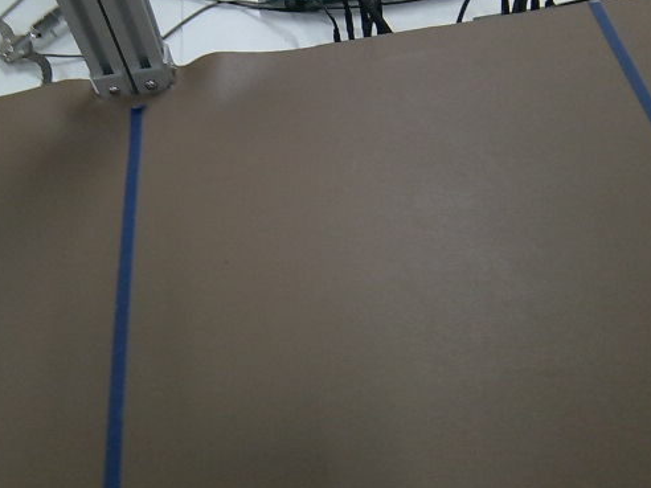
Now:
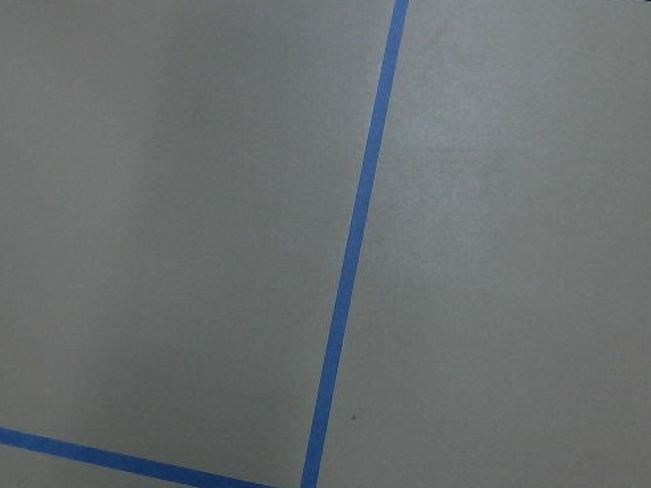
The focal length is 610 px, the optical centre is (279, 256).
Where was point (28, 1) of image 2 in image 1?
[217, 101]
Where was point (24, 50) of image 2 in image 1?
[230, 143]
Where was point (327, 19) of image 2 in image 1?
[508, 40]
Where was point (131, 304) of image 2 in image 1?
[447, 348]
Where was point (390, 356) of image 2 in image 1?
out of view
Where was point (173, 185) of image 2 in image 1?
[435, 221]
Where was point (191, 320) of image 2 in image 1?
[517, 346]
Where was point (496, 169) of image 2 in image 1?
out of view
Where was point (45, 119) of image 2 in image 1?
[278, 197]
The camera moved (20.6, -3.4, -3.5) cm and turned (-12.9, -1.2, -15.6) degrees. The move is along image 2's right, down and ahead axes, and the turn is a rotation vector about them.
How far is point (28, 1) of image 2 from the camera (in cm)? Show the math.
In image 1: (217, 101)
Lens distortion: small
With the camera's turn undone = (217, 101) rotated by (12.9, 1.2, 15.6) degrees = (292, -66)
Disparity in x = 292 - 28 = 264 px
Pixels from centre = 292 - 279 = 13 px
Depth = (focal length × move right - pixels from centre × move ahead) / disparity = (610 × 20.6 - 13 × (-3.5)) / 264 = (12566 - (-45.5)) / 264 = 12611.5 / 264 = 47.8 cm
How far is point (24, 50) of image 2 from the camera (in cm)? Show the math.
In image 1: (230, 143)
Lens distortion: small
With the camera's turn undone = (230, 143) rotated by (12.9, 1.2, 15.6) degrees = (294, -14)
Disparity in x = 294 - 24 = 270 px
Pixels from centre = 294 - 279 = 15 px
Depth = (focal length × move right - pixels from centre × move ahead) / disparity = (610 × 20.6 - 15 × (-3.5)) / 270 = (12566 - (-52.5)) / 270 = 12618.5 / 270 = 46.7 cm
